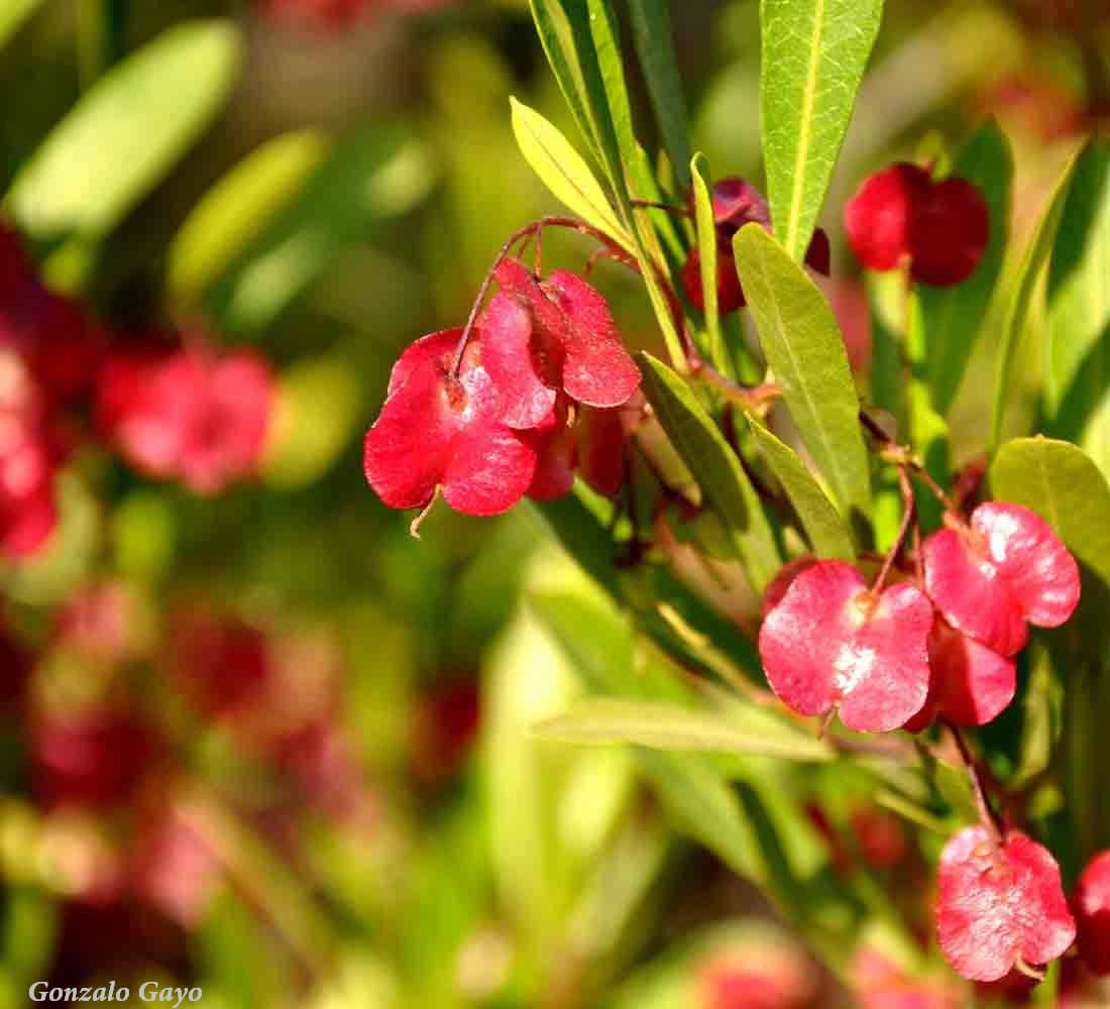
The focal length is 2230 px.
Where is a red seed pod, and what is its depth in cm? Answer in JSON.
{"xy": [445, 434], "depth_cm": 23.3}
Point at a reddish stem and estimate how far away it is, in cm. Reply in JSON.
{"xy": [507, 252], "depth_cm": 22.8}
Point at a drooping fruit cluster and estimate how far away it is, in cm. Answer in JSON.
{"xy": [946, 683], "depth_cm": 23.9}
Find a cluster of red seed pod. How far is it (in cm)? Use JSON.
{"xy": [508, 401], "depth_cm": 22.7}
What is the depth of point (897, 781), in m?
0.269
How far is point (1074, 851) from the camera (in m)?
0.278
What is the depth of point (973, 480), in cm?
26.1
